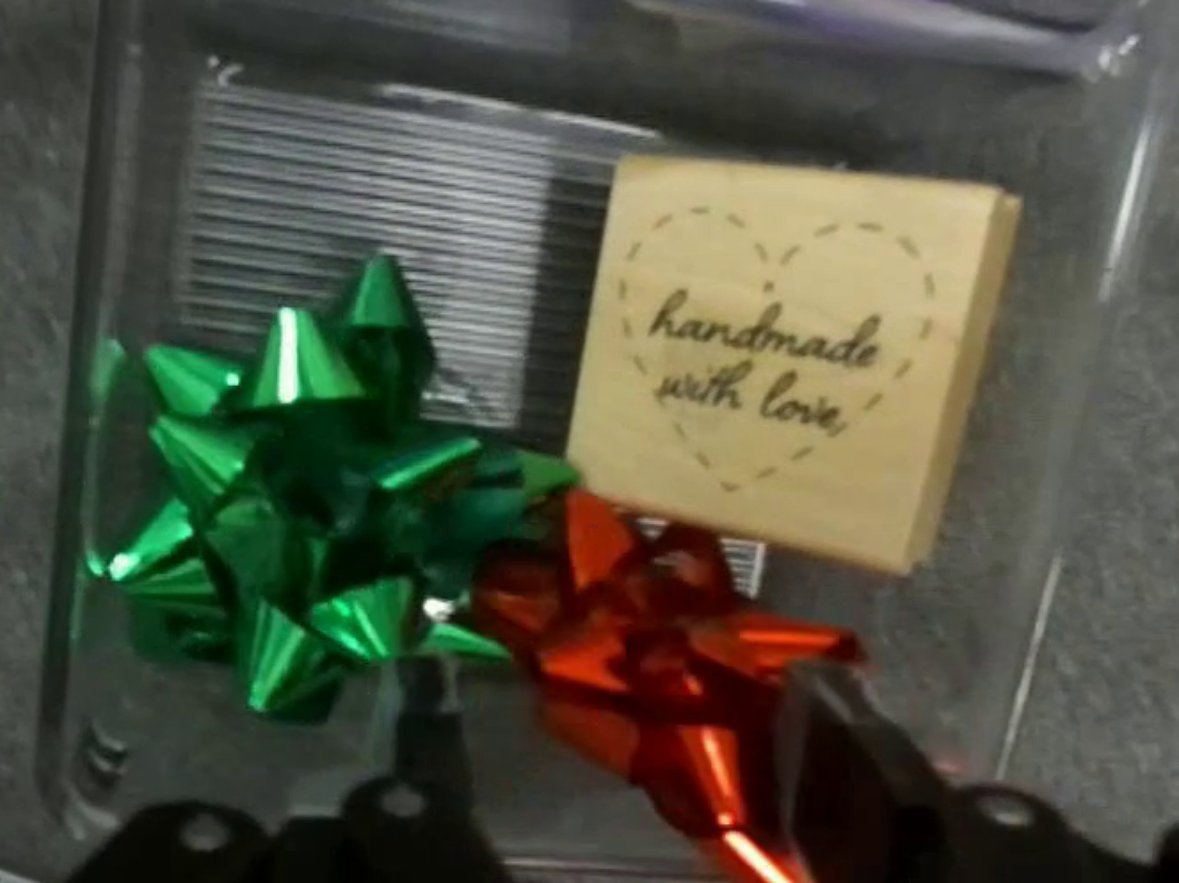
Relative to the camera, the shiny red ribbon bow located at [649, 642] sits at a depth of 176 mm.
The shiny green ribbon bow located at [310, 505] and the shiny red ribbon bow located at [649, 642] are 50 mm apart.
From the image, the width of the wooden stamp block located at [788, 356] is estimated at 54 mm.
